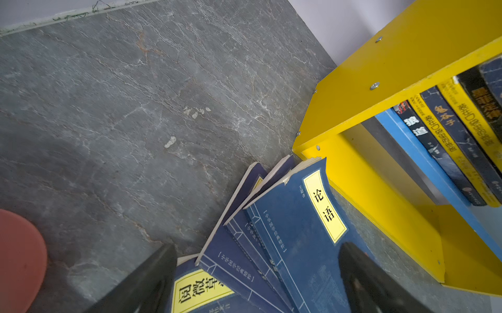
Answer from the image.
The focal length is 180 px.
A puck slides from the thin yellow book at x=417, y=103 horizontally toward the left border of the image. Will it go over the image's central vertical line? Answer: Yes
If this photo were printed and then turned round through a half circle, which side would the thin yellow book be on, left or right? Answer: Left
